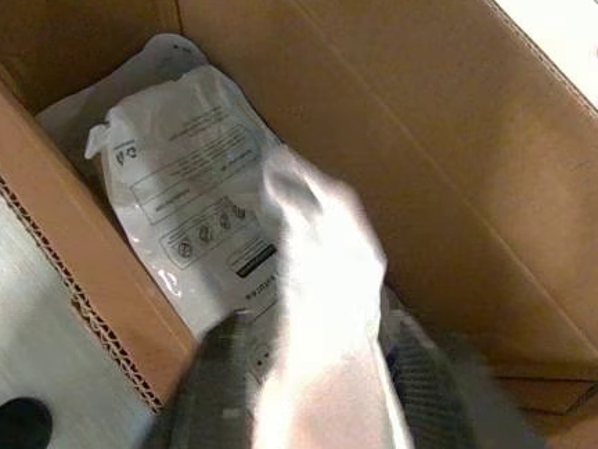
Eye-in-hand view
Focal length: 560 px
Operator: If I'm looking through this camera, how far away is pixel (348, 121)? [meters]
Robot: Estimated at 0.364 meters.
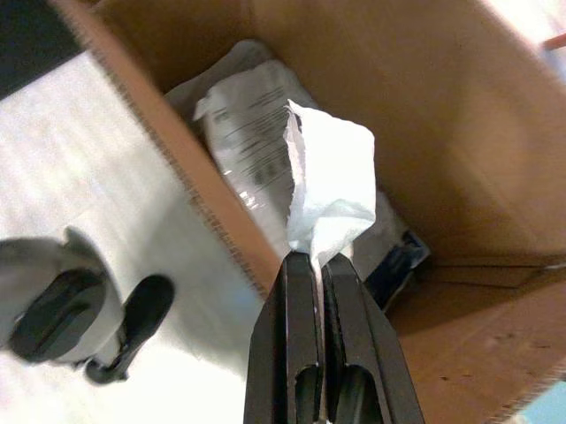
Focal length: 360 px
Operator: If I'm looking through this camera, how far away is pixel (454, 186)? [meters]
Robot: Estimated at 0.319 meters.
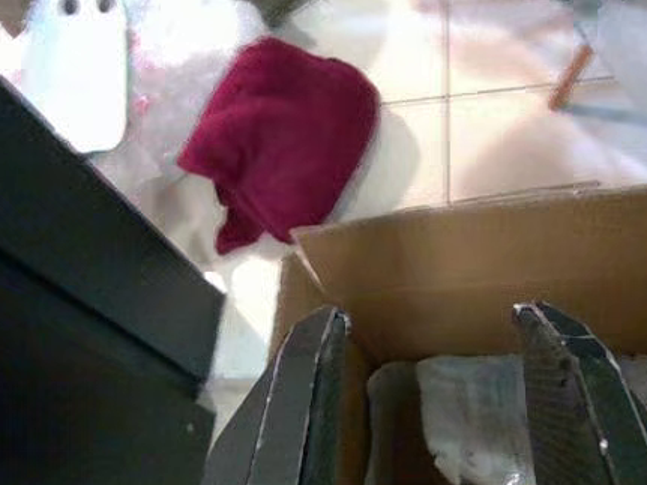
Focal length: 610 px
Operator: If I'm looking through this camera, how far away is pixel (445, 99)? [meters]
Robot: Estimated at 1.034 meters.
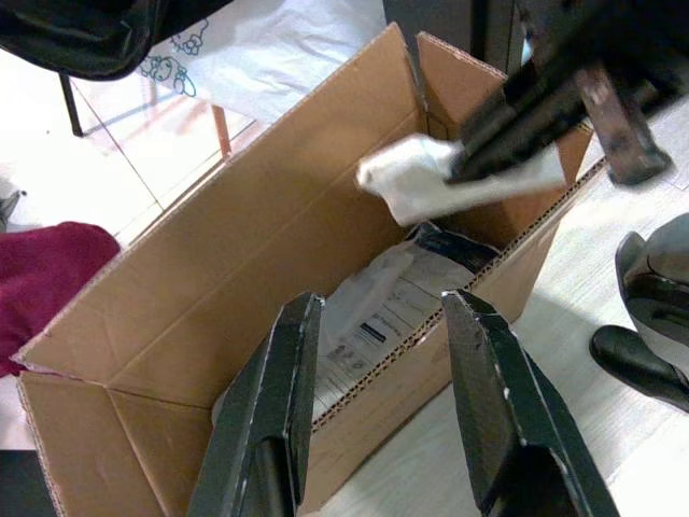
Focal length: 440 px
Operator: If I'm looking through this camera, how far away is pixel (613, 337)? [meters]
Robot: Estimated at 0.568 meters.
